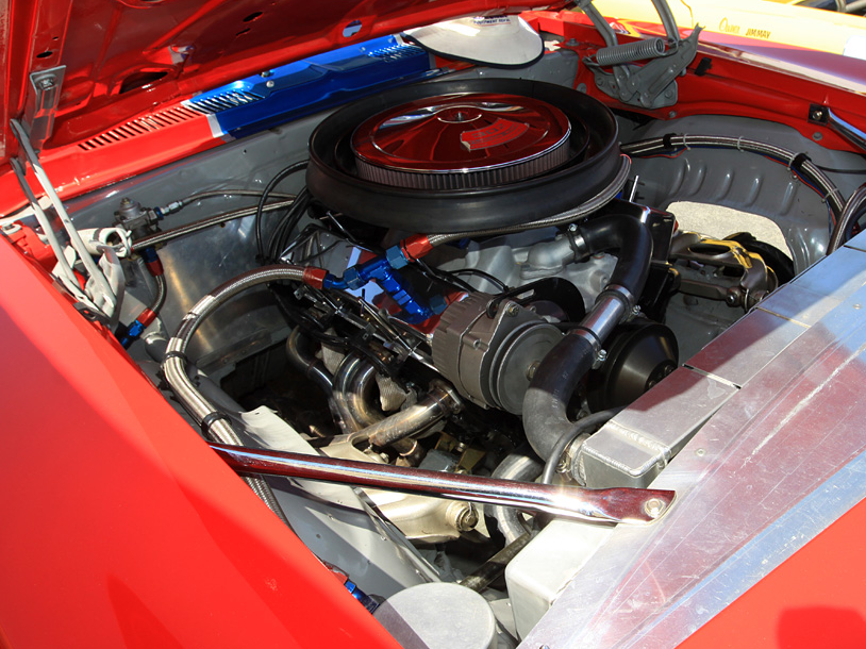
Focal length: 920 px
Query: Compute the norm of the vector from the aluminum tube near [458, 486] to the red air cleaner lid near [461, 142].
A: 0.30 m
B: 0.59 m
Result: B: 0.59 m
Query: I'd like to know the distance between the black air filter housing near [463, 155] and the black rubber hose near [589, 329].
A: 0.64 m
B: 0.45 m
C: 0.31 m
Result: C: 0.31 m
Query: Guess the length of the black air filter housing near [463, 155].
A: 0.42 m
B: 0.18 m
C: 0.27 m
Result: A: 0.42 m
